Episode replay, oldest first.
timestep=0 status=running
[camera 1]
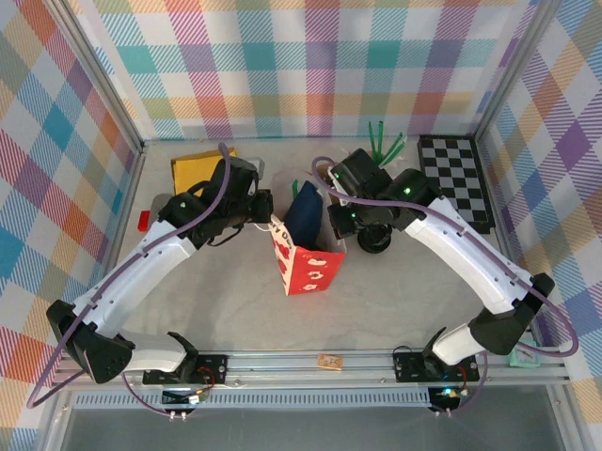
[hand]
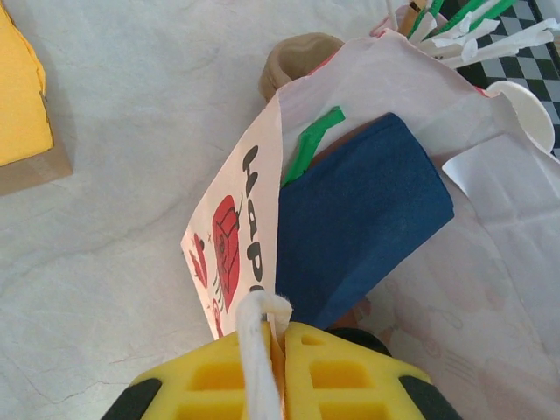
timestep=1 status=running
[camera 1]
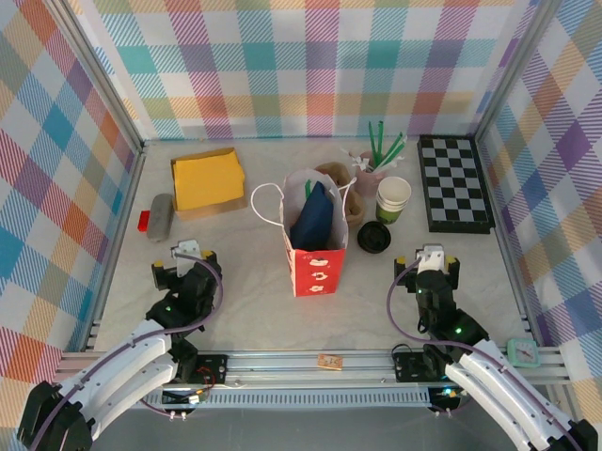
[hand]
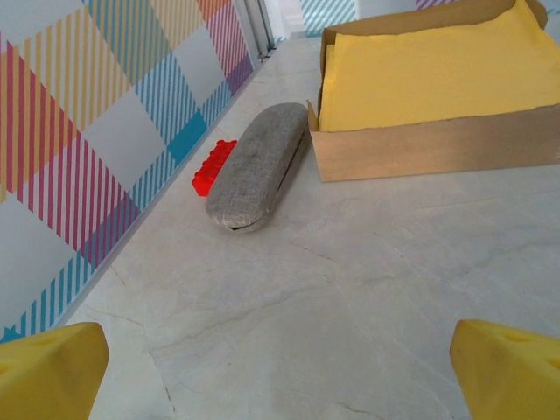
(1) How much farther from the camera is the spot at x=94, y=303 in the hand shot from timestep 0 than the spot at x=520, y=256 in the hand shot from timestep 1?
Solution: 92 mm
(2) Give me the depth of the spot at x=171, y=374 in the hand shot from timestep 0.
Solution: 65 mm
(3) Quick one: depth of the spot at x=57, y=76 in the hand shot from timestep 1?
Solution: 317 mm
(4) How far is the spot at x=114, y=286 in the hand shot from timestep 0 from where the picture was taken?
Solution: 324 mm
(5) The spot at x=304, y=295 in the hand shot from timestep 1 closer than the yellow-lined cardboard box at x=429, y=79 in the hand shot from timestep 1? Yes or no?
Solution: yes
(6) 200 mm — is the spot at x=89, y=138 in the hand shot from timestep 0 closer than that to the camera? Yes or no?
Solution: no
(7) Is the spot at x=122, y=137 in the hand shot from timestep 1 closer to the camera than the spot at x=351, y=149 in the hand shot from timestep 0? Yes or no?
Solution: no
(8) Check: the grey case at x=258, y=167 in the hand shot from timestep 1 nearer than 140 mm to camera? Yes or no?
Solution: no
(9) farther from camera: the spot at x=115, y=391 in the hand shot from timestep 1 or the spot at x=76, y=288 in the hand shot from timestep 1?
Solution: the spot at x=76, y=288 in the hand shot from timestep 1
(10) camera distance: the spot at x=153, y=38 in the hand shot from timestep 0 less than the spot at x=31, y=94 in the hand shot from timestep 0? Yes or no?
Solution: no
